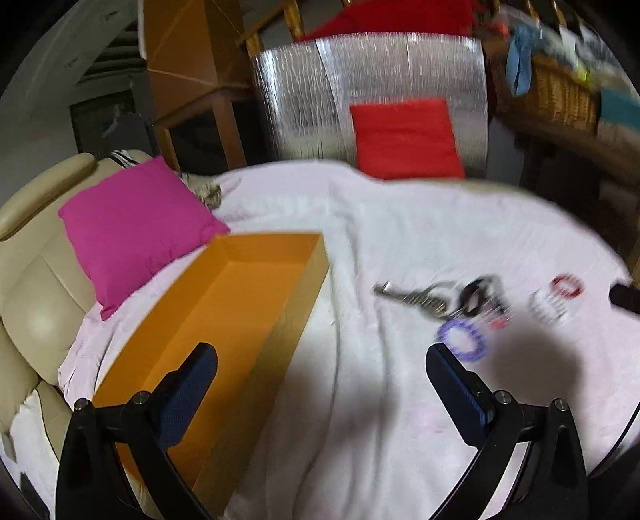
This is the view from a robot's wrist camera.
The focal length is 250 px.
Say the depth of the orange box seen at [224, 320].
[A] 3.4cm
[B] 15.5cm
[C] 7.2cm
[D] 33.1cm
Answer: D
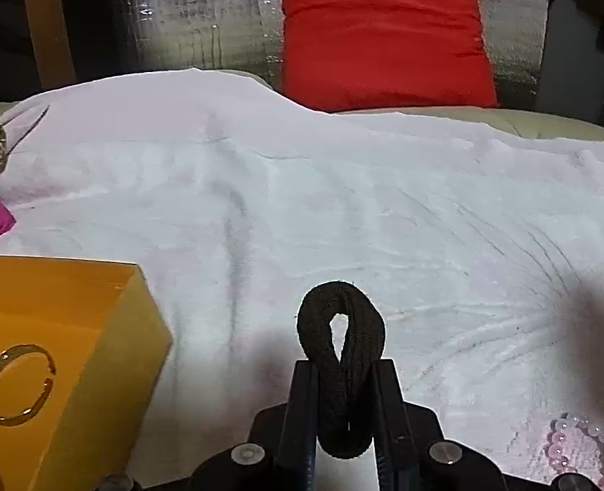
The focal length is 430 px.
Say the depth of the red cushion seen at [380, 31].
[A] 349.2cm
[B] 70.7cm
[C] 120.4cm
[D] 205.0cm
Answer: B
